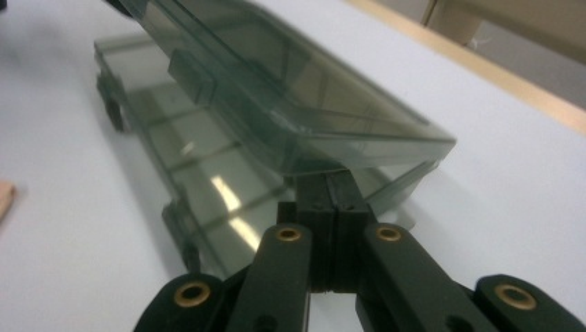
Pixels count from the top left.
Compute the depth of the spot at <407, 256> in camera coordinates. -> The depth is 6 centimeters.
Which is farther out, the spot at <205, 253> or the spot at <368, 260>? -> Looks like the spot at <205, 253>.
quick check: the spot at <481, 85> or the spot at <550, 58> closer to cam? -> The spot at <481, 85> is closer to the camera.
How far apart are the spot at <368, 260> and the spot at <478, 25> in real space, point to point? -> Roughly 235 centimeters.
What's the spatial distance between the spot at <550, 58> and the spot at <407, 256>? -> My estimate is 267 centimeters.
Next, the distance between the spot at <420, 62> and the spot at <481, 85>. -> My estimate is 6 centimeters.
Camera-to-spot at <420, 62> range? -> I'd say 32 centimeters.
